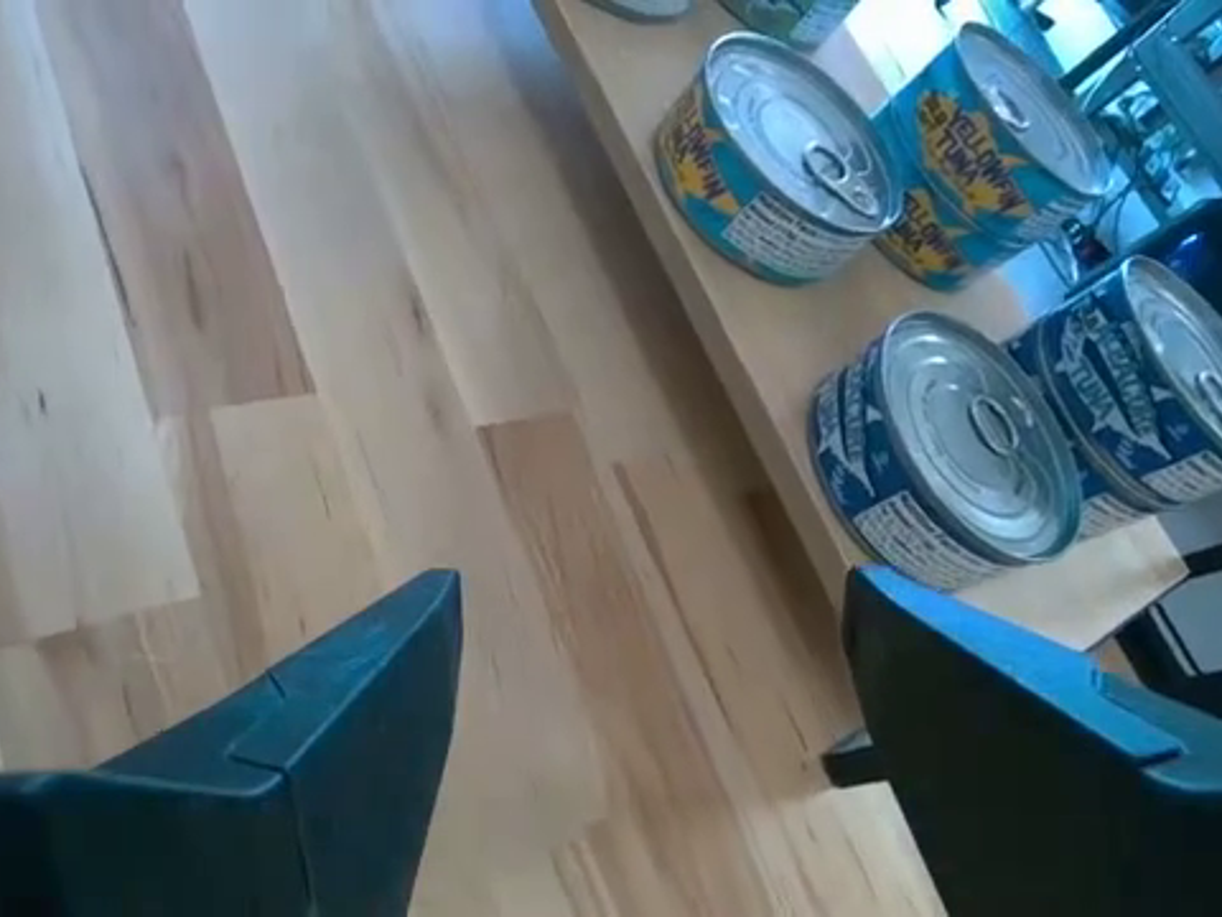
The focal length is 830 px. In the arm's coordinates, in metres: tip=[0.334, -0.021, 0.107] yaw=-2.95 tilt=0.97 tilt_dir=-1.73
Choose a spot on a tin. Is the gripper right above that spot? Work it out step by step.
Tin: at (935, 243)
Spot straight below the gripper: (404, 759)
Offset right in the picture ≈ 0.173 m
Offset up in the picture ≈ 0.200 m
Picture right, in the arm's axes = (cos(yaw), sin(yaw)) = (cos(-2.95), sin(-2.95)) = (-0.982, -0.190)
Picture up, in the arm's axes = (-sin(yaw), cos(yaw)) = (0.190, -0.982)
Move = offset right × picture right + offset up × picture up = 0.173 × (-0.982, -0.190) + 0.200 × (0.190, -0.982) = (-0.132, -0.229) m
New position = tip + move = (0.334, -0.021) + (-0.132, -0.229) = (0.202, -0.250) m
Length of the move = √((-0.132)² + (-0.229)²) = 0.264 m
Lined up (within 0.02 m)? 0.264 ≥ 0.02, so no
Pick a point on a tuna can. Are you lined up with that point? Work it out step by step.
Tuna can: at (782, 187)
Spot straight below the gripper: (404, 759)
Offset right in the picture ≈ 0.080 m
Offset up in the picture ≈ 0.167 m
Picture right, in the arm's axes = (cos(yaw), sin(yaw)) = (cos(-2.95), sin(-2.95)) = (-0.982, -0.190)
Picture up, in the arm's axes = (-sin(yaw), cos(yaw)) = (0.190, -0.982)
Move = offset right × picture right + offset up × picture up = 0.080 × (-0.982, -0.190) + 0.167 × (0.190, -0.982) = (-0.047, -0.179) m
New position = tip + move = (0.334, -0.021) + (-0.047, -0.179) = (0.287, -0.200) m
Length of the move = √((-0.047)² + (-0.179)²) = 0.185 m
Lined up (within 0.02 m)? 0.185 ≥ 0.02, so no
